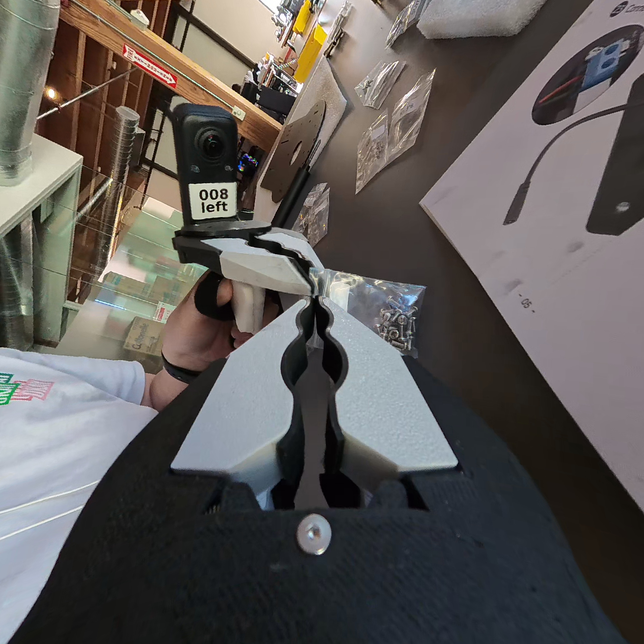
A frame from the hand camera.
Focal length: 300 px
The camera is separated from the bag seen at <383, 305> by 5.9 inches.
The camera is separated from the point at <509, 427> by 3.9 inches.
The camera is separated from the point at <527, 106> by 5.5 inches.
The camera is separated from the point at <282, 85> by 189.9 inches.
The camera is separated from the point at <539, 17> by 6.0 inches.
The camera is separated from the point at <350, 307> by 6.0 inches.
